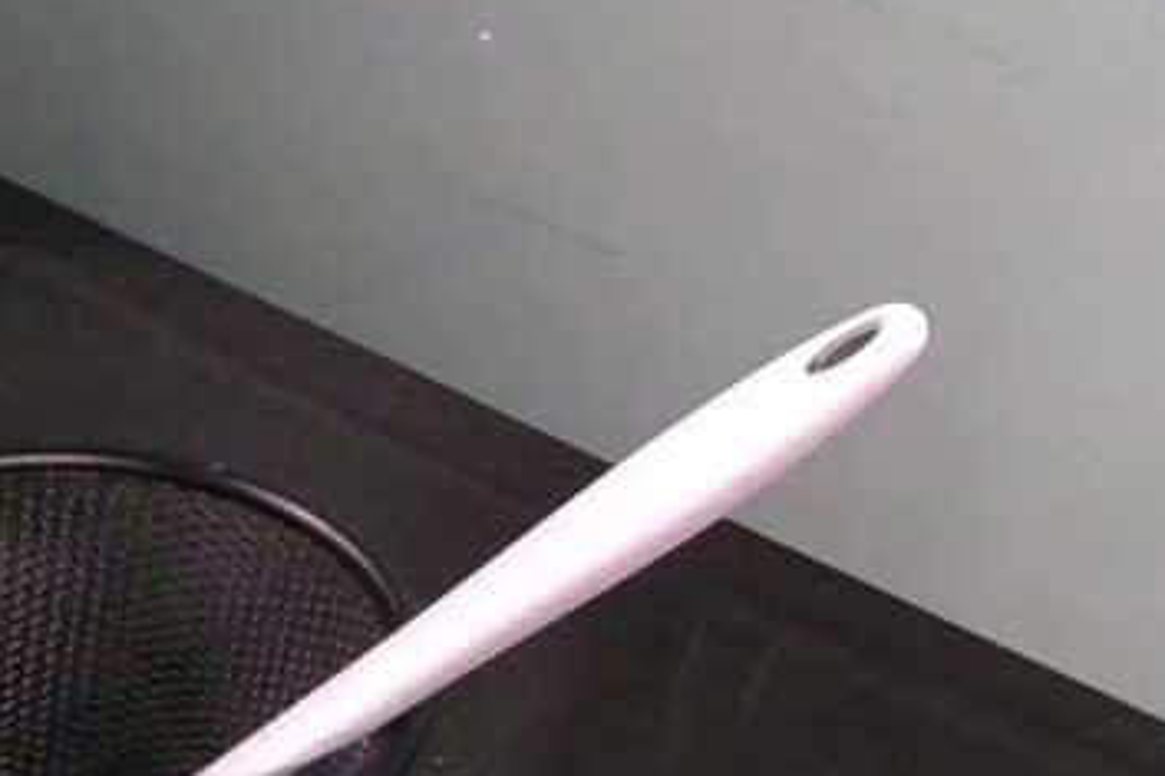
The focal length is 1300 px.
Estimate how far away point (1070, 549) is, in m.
0.745
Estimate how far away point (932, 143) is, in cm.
68.4
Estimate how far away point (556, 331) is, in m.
0.794
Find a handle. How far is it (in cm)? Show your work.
Pixel: (770, 417)
Opposite edges: (499, 554), (546, 622)
Size in pixels = sqrt((546 - 499)^2 + (622 - 554)^2) = 83 px
Actual size: about 1.0 cm
Depth = focal length * actual size / size in pixels = 1300 * 1.0 / 83 = 15.7 cm
